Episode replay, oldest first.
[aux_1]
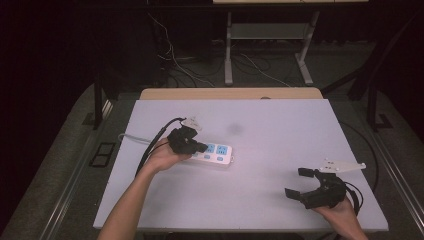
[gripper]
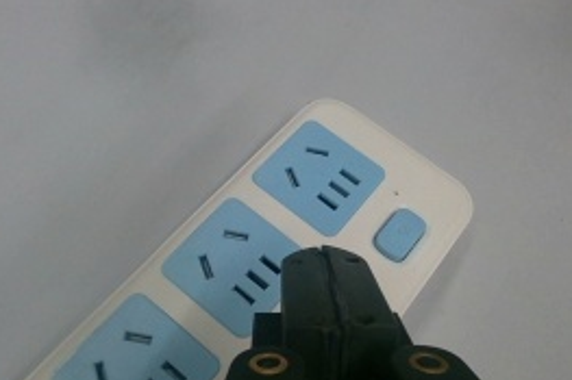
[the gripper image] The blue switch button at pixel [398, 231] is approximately 1.2 centimetres in width.
